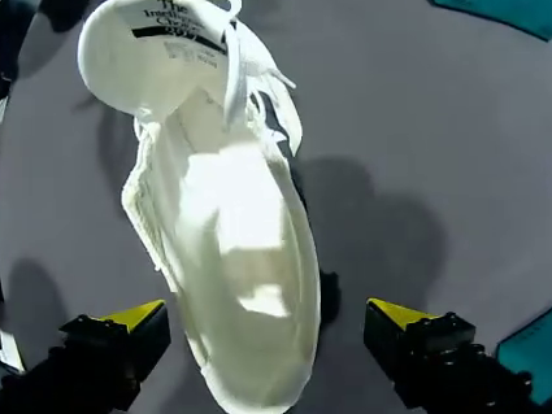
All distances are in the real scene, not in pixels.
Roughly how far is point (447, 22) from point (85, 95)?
435 mm

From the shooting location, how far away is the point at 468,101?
224 mm

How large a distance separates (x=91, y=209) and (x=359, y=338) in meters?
0.272

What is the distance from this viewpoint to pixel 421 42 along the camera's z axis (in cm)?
23.0

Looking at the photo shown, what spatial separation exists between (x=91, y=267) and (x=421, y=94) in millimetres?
362

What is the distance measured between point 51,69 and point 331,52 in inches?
13.87

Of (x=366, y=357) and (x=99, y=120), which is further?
(x=99, y=120)

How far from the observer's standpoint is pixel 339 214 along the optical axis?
218 millimetres

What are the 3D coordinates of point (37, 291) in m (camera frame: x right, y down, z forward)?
(-0.275, 0.099, 0.218)

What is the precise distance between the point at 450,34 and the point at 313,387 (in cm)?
40.6

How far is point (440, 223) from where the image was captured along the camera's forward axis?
21.6cm

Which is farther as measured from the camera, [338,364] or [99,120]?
[99,120]

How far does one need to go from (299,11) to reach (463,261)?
29.8 centimetres

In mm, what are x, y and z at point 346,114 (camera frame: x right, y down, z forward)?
(61, -80, 225)

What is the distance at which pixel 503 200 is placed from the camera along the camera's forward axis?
21.5 centimetres

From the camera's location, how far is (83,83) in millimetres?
234

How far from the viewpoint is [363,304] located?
212 millimetres

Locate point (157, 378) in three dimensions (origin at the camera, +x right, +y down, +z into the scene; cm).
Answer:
(-11.2, 16.5, 21.0)

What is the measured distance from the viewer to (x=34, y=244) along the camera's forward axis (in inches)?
8.73

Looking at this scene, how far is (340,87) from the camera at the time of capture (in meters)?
0.227
